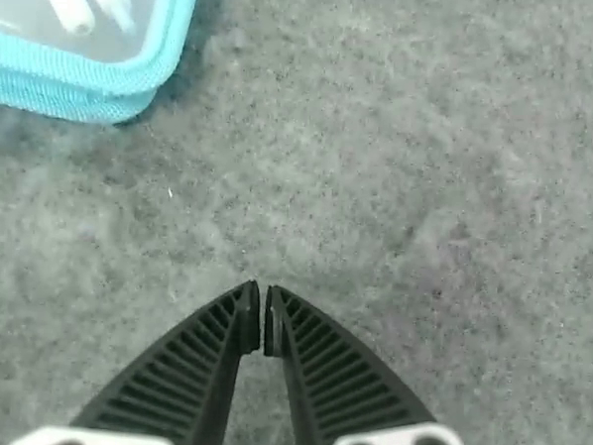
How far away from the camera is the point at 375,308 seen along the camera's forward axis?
161mm

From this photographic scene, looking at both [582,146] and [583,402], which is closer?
[583,402]

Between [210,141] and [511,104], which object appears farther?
[511,104]

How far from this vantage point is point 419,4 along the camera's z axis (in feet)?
0.668

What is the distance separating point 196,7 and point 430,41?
0.101 metres

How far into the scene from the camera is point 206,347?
103 mm

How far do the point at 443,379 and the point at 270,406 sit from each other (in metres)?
0.063

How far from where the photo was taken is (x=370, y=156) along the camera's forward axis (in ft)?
0.583

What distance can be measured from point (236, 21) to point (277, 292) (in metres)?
0.118

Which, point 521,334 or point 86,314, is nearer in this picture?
point 86,314

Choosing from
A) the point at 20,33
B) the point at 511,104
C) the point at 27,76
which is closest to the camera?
the point at 27,76

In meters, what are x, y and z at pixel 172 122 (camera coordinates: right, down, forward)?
(-0.046, -0.037, 0.166)

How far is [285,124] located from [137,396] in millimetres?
116

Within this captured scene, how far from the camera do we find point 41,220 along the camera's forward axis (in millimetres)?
148

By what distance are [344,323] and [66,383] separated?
9.0 centimetres

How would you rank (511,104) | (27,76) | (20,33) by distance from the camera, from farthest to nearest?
(511,104) → (20,33) → (27,76)

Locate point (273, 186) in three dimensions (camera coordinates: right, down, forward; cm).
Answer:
(-0.9, -1.3, 16.6)

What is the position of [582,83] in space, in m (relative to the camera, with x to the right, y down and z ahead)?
(0.133, -0.065, 0.209)

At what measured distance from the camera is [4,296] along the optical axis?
140mm

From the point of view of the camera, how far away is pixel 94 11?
171 mm

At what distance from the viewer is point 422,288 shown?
167 millimetres

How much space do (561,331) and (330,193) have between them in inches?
4.11

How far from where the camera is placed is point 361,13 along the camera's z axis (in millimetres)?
196
